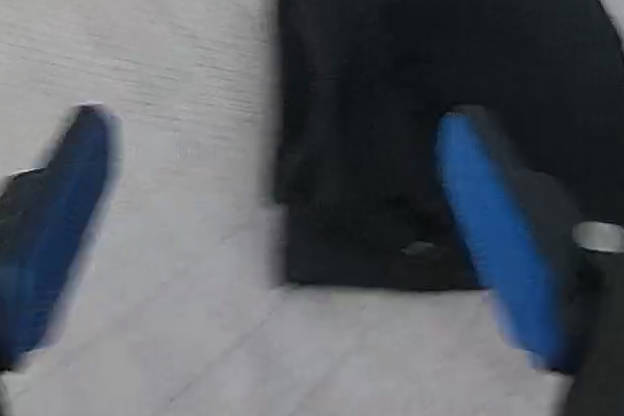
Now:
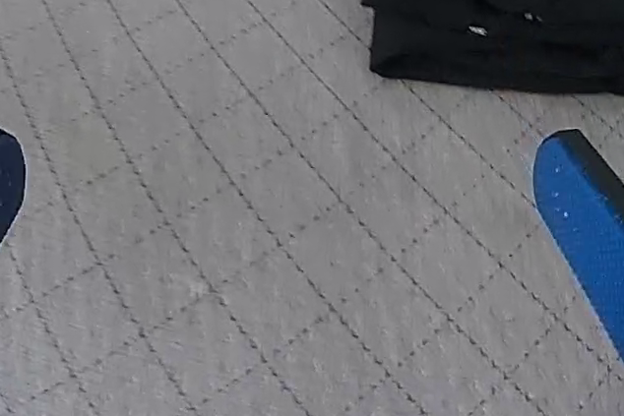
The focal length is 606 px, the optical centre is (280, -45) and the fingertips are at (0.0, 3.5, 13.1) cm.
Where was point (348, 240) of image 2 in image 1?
out of view
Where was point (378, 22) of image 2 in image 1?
[289, 223]
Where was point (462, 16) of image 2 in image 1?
[403, 234]
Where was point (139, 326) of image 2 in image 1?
out of view
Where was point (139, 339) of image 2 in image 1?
out of view
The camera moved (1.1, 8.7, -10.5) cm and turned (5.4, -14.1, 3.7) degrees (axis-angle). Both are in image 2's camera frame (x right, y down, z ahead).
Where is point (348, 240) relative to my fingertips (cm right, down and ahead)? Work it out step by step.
In image 1: out of view, so can't triangulate
Estimated depth: about 22.9 cm
Right of the camera: about 2.8 cm
Down from the camera: about 11.7 cm
From the fingertips = (right, down, depth) - fingertips = (2.8, 11.7, 22.9) - (0.0, 3.5, 13.1) = (2.8, 8.2, 9.8) cm
Between the fingers? no
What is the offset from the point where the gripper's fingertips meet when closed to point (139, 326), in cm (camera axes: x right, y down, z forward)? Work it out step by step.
In image 1: out of view, so can't triangulate
Estimated depth: about 19.7 cm
Right of the camera: about -5.4 cm
Down from the camera: about 14.2 cm
From the fingertips = (right, down, depth) - fingertips = (-5.4, 14.2, 19.7) - (0.0, 3.5, 13.1) = (-5.4, 10.7, 6.6) cm
Between the fingers? no
